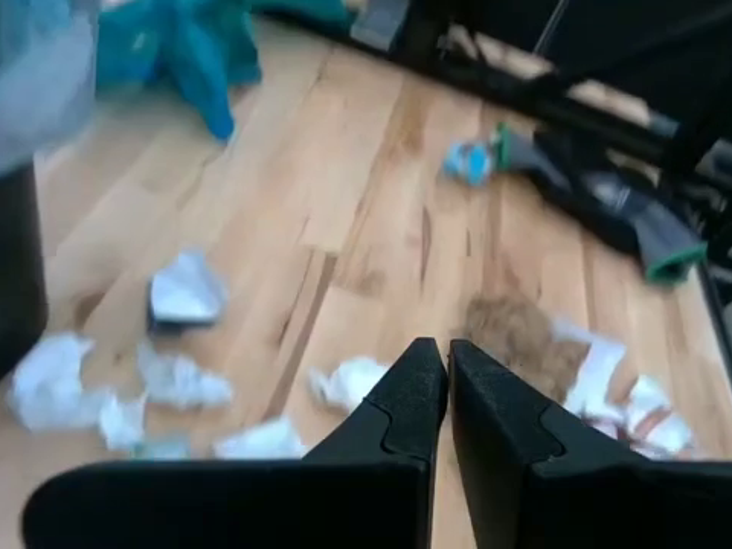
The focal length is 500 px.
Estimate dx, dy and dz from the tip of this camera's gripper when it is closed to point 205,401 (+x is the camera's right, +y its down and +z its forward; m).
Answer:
(-0.109, 0.052, 0.180)

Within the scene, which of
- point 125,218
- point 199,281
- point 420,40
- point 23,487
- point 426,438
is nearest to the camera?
point 426,438

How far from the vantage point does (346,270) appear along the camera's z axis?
1.287 feet

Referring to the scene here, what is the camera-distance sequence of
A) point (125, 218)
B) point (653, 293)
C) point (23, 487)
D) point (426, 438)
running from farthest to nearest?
point (653, 293)
point (125, 218)
point (23, 487)
point (426, 438)

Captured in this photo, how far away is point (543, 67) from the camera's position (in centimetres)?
71.3

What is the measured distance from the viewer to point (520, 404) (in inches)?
2.84

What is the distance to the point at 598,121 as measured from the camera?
2.119 feet

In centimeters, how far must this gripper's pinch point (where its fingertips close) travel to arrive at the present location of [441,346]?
26.4

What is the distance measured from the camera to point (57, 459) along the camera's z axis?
26.4 cm

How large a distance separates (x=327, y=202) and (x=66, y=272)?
0.200m

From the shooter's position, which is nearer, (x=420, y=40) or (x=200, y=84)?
(x=200, y=84)

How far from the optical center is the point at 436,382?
83mm

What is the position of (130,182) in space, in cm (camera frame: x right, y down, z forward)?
(-18.0, -7.1, 39.4)

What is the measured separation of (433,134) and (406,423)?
0.514 m

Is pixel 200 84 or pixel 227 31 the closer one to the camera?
pixel 200 84

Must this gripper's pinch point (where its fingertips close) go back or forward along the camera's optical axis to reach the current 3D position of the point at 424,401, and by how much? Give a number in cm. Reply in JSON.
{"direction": "back", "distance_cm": 3.4}

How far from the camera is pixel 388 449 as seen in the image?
61mm

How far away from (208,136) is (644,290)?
43.8cm

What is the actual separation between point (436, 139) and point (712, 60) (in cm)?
37.4

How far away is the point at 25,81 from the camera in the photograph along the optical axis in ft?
0.492

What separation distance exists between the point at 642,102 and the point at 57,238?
79.8cm

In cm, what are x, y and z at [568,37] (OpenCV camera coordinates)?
(30.1, -35.3, 71.4)

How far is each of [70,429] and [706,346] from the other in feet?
1.668

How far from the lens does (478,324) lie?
1.238ft

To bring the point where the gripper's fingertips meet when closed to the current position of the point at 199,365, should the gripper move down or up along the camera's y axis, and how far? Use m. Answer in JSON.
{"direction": "down", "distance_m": 0.036}

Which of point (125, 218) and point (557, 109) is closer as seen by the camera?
point (125, 218)

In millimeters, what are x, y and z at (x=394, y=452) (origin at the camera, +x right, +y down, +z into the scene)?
(4, 22, 60)
